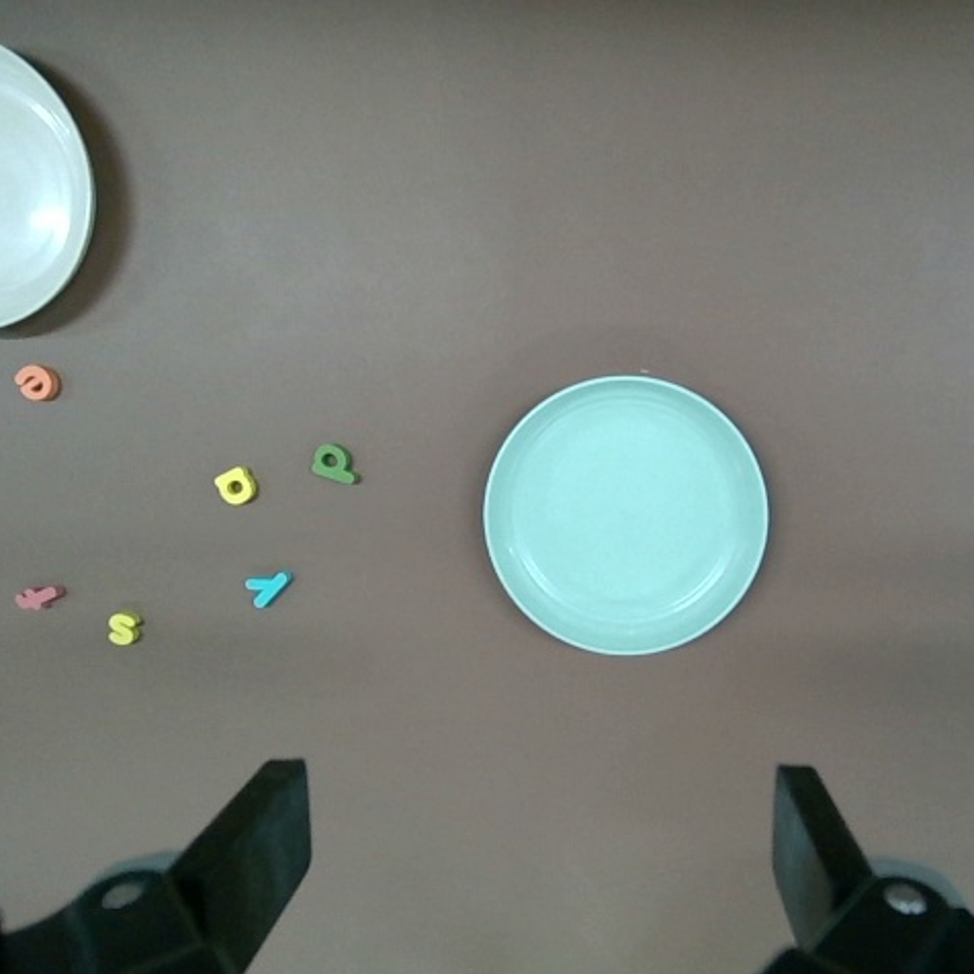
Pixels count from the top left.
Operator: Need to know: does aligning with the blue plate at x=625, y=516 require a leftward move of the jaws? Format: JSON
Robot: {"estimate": false}
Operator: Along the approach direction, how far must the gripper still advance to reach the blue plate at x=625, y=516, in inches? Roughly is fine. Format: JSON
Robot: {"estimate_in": 16}
